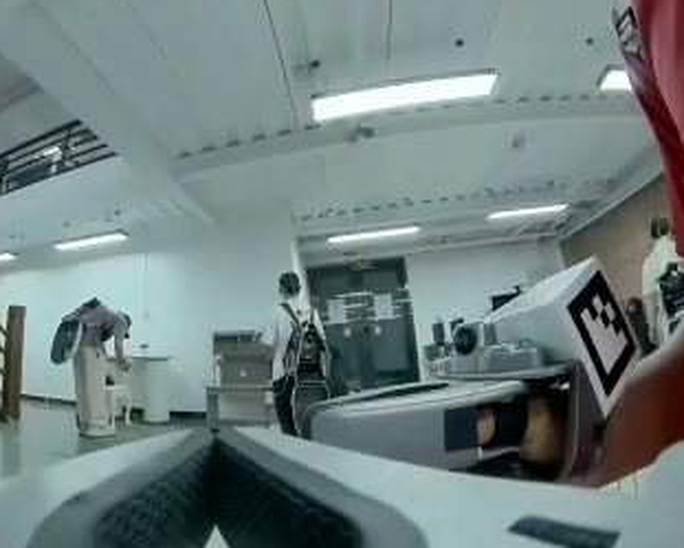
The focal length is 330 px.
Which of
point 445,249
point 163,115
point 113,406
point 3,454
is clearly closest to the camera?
point 3,454

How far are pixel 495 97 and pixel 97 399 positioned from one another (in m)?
4.421

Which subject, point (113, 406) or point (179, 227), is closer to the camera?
point (113, 406)

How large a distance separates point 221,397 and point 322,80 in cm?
325.1

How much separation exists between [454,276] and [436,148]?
3.454 m

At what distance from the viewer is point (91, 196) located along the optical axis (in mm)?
2750

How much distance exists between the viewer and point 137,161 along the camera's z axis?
2313 millimetres

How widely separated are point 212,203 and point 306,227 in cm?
147.6

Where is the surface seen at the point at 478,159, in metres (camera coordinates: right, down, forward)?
(1.628, -1.280, 3.965)

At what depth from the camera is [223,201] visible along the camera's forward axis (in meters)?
3.868

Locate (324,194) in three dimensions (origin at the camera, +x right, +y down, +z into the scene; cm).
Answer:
(-19.1, -98.5, 420.9)

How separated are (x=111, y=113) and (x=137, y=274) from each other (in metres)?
2.495

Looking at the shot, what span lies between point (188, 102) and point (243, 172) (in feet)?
3.988

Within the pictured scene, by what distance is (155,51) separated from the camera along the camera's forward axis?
5.361 feet

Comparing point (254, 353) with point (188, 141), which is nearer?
point (188, 141)

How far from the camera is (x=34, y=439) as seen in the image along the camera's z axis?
5.802ft

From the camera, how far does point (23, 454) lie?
1428 mm

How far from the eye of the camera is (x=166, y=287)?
12.352 feet

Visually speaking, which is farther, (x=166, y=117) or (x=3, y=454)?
(x=166, y=117)

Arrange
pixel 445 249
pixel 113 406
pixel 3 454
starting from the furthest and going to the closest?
pixel 445 249, pixel 113 406, pixel 3 454

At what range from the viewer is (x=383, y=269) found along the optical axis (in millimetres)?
6718

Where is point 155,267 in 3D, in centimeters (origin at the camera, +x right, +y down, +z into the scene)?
(-235.3, -8.3, 379.9)

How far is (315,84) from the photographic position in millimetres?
2337
